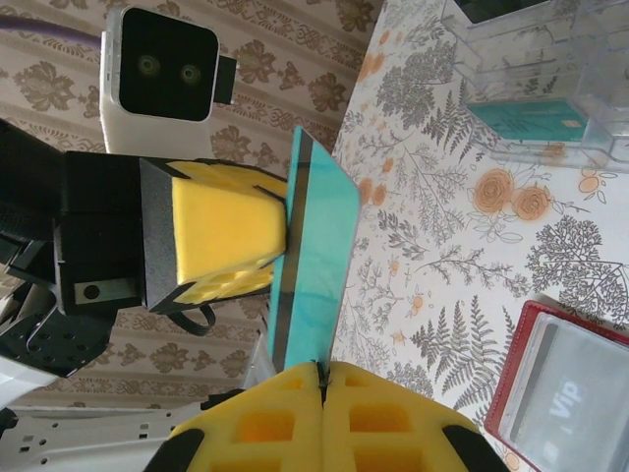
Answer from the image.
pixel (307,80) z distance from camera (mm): 663
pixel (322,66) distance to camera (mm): 664
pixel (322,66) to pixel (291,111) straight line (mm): 95
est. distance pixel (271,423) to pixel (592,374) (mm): 236
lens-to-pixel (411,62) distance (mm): 491
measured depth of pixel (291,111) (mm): 671
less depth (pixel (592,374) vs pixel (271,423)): pixel (271,423)
